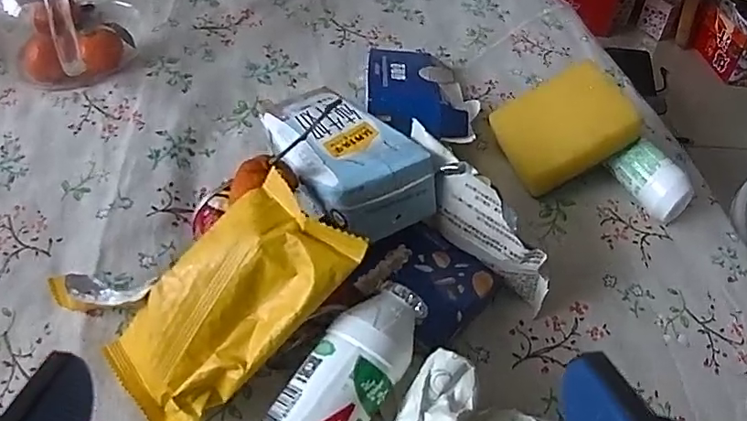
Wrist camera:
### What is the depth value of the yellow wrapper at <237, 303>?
22.4cm

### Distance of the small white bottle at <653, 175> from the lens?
31.4cm

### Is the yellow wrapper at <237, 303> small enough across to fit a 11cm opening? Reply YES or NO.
YES

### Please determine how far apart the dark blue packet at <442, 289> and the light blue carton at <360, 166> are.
7.2cm

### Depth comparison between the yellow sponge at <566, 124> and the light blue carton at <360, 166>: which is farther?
the yellow sponge

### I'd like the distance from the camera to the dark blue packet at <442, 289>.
26.6cm

